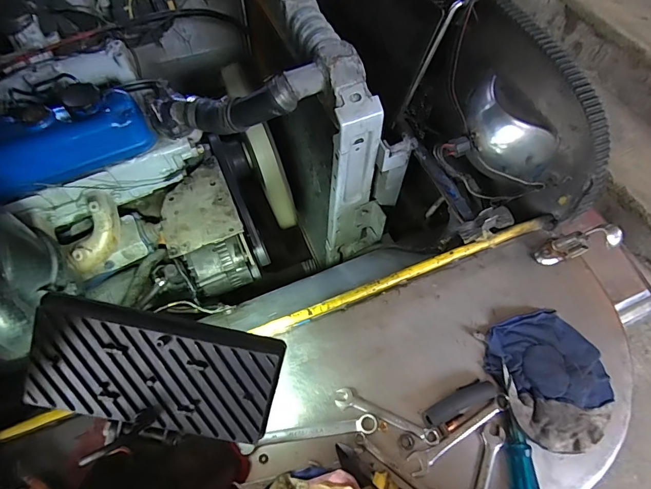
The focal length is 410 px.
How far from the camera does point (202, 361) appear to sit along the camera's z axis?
1.185 feet

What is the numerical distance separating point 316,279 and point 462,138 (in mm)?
350

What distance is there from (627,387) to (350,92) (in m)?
0.56

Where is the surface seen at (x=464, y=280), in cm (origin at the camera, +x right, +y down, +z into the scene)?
(19.9, 5.1, 58.3)

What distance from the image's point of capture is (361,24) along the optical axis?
2.494 ft

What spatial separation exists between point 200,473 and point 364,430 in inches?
7.50

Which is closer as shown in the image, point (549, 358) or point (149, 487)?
point (149, 487)

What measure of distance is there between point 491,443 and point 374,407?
0.14 meters

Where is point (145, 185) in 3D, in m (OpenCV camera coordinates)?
(-0.352, -0.116, 0.796)

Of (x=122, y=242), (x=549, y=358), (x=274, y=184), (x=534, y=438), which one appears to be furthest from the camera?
(x=274, y=184)

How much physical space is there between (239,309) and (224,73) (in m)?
0.55

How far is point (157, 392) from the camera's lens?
364 millimetres

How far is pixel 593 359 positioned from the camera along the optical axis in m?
0.53

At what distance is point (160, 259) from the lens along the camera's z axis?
0.86 metres

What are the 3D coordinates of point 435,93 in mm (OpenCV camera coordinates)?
(218, -298, 804)

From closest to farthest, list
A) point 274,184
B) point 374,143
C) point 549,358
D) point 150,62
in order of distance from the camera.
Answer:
point 549,358 < point 374,143 < point 274,184 < point 150,62

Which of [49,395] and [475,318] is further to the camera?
[475,318]

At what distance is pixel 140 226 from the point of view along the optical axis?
82.5cm

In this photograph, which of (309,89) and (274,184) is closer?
(309,89)

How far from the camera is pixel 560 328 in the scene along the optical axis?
1.786ft

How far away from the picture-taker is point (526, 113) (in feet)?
1.97

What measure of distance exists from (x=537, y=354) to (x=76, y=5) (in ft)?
4.11

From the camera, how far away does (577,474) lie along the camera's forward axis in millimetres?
474
